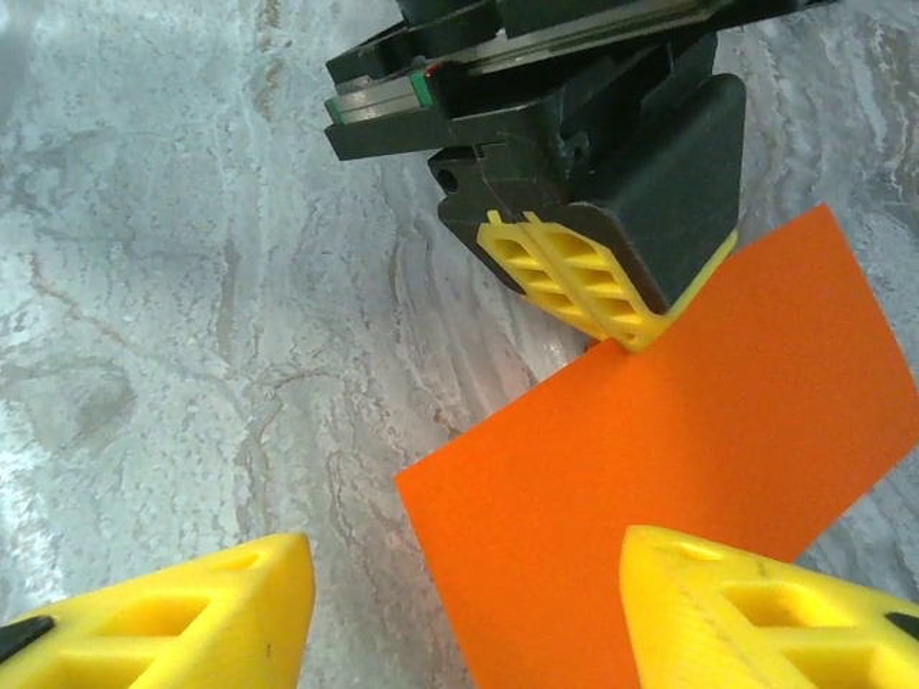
- The gripper needs to line up with the bright orange paper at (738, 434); what side-to-side move does that take, in meters?
- right: 0.086 m
- Depth of the bright orange paper from the viewer, in meters?
- approximately 0.174 m
